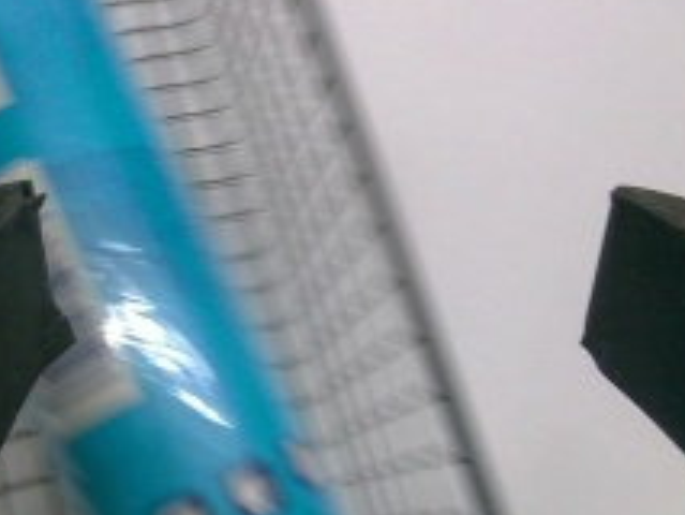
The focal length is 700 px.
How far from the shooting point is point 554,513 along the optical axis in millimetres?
234

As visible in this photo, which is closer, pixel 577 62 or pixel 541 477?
pixel 541 477

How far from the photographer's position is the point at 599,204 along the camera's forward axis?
296 mm

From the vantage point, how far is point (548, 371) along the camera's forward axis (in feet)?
0.837

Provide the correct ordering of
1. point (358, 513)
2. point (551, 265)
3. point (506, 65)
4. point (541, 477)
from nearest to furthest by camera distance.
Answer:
point (358, 513)
point (541, 477)
point (551, 265)
point (506, 65)

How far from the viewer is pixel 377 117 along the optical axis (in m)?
0.274

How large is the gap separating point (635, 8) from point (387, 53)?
146 millimetres

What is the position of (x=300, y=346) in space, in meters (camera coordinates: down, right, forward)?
(0.029, -0.014, 0.225)

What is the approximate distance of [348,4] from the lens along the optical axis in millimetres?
292

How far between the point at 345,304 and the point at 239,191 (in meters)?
0.053

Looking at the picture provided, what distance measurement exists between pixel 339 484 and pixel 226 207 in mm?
97

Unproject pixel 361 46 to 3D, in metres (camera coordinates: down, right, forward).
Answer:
(-0.084, 0.007, 0.286)

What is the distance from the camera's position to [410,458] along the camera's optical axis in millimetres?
224

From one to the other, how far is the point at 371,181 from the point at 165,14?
0.099 m

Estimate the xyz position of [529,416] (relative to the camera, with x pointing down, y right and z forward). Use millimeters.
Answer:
(55, 64, 245)

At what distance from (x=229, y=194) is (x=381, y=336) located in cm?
7.0

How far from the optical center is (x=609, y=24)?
0.345 meters

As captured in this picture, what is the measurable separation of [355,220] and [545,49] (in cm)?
13.6

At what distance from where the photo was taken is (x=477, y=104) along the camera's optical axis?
296mm

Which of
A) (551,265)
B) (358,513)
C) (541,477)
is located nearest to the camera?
(358,513)

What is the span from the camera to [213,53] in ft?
0.855

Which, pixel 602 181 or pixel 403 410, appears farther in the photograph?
pixel 602 181

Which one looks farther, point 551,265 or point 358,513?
point 551,265
